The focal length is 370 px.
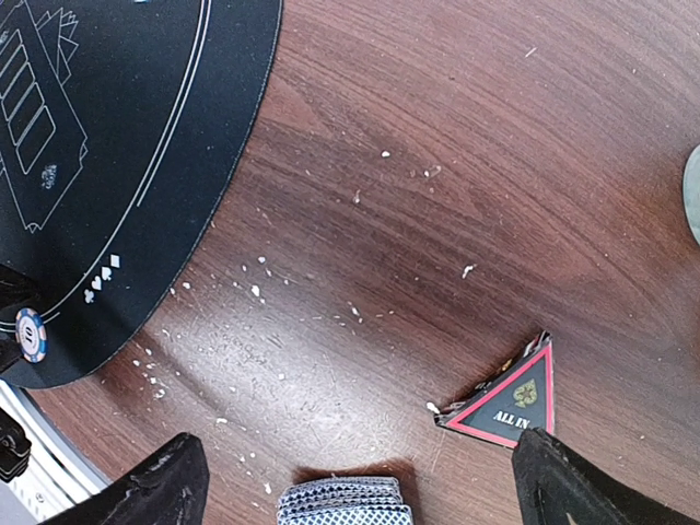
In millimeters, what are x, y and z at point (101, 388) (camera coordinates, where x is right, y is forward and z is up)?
(-162, 189, -83)

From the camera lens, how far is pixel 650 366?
6.12 inches

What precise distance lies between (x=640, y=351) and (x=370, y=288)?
0.153m

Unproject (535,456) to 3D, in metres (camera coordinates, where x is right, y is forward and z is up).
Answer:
(0.048, 0.082, -0.053)

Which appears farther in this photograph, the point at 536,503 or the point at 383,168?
the point at 383,168

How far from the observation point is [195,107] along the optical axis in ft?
0.590

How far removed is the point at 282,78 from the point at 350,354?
145 mm

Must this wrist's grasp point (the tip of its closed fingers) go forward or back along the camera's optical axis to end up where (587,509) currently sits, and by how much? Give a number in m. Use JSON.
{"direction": "back", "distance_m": 0.036}

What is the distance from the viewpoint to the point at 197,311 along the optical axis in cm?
18.1

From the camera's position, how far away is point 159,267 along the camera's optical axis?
18.2 centimetres

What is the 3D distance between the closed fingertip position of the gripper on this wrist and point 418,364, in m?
0.083

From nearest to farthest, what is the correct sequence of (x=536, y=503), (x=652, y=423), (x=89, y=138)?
(x=536, y=503) → (x=652, y=423) → (x=89, y=138)

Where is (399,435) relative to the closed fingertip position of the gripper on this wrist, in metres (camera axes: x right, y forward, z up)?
(0.021, 0.078, -0.033)

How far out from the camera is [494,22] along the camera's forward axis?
166mm

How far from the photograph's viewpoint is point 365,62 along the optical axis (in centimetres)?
17.3

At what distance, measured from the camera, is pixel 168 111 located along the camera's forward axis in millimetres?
182

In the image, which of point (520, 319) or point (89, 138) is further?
point (89, 138)

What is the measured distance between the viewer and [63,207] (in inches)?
7.49

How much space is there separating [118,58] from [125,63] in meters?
0.010

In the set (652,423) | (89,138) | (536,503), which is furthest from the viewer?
(89,138)

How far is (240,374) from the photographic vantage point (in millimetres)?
179

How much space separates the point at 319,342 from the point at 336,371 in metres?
0.016

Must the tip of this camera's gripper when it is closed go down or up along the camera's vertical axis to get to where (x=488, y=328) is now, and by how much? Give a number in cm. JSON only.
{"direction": "up", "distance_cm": 2.2}

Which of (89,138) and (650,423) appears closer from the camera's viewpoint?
(650,423)

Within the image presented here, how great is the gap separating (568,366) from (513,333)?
0.037m

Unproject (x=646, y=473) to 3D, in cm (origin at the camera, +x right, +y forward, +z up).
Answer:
(18.0, 15.3, -13.2)

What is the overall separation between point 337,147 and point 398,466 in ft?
0.536
